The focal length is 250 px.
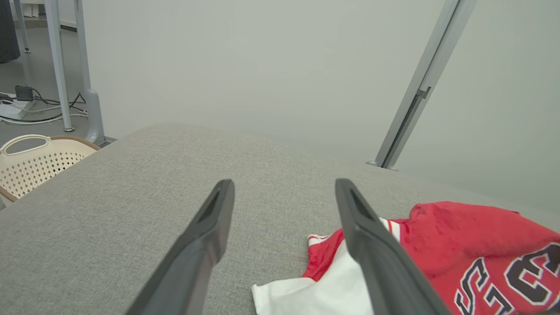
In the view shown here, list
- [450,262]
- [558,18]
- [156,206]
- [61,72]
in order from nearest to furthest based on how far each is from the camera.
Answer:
[450,262] → [156,206] → [558,18] → [61,72]

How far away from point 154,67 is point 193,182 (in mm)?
623

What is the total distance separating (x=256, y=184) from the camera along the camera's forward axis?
0.339 meters

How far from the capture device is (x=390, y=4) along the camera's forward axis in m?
0.624

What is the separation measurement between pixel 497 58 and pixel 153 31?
0.941 meters

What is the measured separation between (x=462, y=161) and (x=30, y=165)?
4.173 ft

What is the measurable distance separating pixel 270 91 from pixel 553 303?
0.712 meters

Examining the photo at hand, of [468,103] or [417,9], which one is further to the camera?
[468,103]

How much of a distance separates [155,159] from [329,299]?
29.5 centimetres

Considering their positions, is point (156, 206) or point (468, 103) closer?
point (156, 206)

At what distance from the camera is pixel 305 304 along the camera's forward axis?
0.585ft

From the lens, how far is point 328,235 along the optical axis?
0.274 metres

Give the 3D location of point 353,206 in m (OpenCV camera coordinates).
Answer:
(0.025, 0.016, 0.083)

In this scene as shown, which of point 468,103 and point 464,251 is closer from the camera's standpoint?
point 464,251

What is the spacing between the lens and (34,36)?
2.357 metres

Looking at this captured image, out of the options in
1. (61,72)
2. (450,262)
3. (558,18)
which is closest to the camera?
(450,262)

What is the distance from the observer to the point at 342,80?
0.722 meters

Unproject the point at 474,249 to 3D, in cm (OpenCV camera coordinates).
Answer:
(18.9, 8.9, 22.9)

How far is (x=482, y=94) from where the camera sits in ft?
2.204

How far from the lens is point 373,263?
0.067 meters

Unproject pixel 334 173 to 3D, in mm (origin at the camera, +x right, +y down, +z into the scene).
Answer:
(90, 27, 411)

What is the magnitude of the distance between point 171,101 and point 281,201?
667 mm

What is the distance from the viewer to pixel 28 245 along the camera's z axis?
21.3cm
